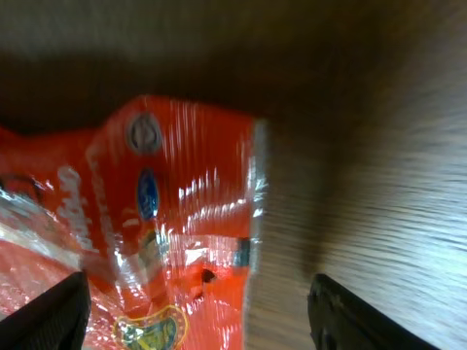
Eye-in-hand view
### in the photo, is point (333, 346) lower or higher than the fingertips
Point (333, 346) is lower in the photo.

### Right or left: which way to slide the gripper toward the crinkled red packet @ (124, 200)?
Left for the crinkled red packet @ (124, 200).

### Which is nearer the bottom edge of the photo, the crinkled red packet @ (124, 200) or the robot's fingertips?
The robot's fingertips are closer to the bottom edge than the crinkled red packet @ (124, 200).

